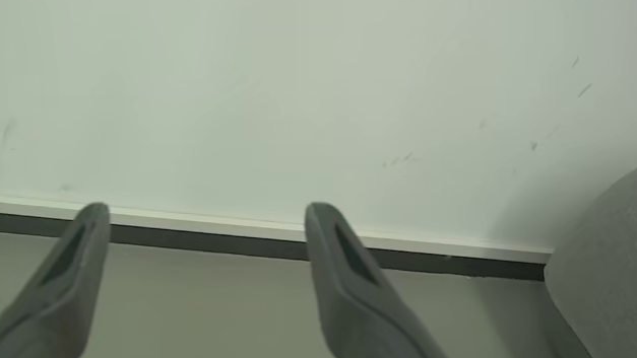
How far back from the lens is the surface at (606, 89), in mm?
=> 742 mm
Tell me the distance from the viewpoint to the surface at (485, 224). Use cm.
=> 82.8 cm
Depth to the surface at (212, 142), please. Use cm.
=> 67.1 cm
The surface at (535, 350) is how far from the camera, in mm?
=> 779 mm
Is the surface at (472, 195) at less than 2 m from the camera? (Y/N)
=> Y
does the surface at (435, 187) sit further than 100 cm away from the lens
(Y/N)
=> N
